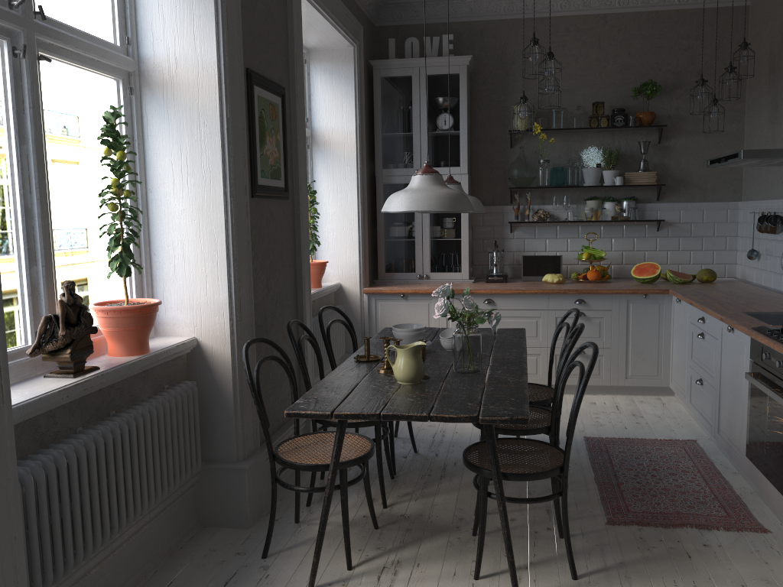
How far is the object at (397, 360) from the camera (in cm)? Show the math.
Endpoints: (397, 339), (398, 380)
Real size: about 18.4 cm
Size in the image = sqrt((398 - 397)^2 + (380 - 339)^2) = 41 px
Focal length: about 680 px
Depth = focal length * real size / size in the image = 680 * 18.4 / 41 = 305.2 cm
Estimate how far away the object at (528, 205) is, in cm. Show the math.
Endpoints: (529, 191), (527, 221)
Real size: about 26.5 cm
Size in the image = sqrt((529 - 527)^2 + (221 - 191)^2) = 30 px
Depth = focal length * real size / size in the image = 680 * 26.5 / 30 = 600.7 cm
